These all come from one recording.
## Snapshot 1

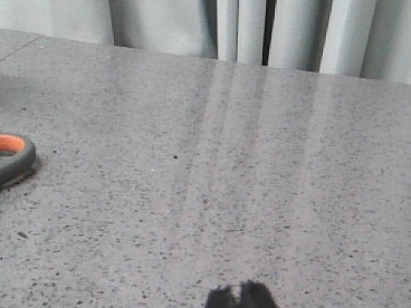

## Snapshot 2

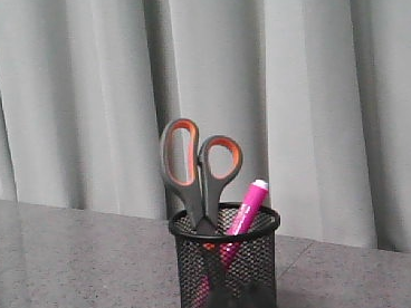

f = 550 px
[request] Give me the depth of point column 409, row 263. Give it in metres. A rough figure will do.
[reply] 0.56 m
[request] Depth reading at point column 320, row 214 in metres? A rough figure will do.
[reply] 0.64 m
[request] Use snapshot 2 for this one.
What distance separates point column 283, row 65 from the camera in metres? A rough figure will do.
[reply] 0.63 m
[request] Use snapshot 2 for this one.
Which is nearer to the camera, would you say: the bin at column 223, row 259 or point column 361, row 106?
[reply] The bin at column 223, row 259
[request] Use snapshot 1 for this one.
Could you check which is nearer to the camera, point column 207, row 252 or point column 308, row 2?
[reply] Point column 207, row 252
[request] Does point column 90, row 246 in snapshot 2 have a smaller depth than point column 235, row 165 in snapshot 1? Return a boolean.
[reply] False
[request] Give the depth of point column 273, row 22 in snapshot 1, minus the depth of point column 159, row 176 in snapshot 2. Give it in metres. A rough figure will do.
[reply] -0.14 m
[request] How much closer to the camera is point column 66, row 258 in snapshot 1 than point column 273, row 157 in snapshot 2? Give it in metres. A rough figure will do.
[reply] 0.41 m
